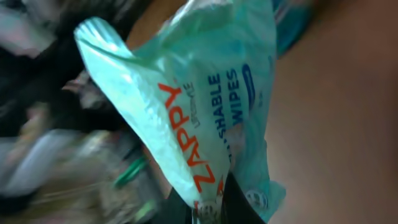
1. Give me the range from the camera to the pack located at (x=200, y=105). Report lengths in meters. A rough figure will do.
0.06 meters
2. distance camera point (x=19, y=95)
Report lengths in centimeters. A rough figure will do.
30 centimeters
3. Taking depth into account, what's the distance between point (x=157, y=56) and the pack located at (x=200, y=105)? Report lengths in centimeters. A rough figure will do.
2 centimeters
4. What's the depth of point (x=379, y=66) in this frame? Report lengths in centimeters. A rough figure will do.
25 centimeters
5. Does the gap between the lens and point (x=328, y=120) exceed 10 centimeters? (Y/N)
Y
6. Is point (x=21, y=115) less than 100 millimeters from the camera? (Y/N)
N
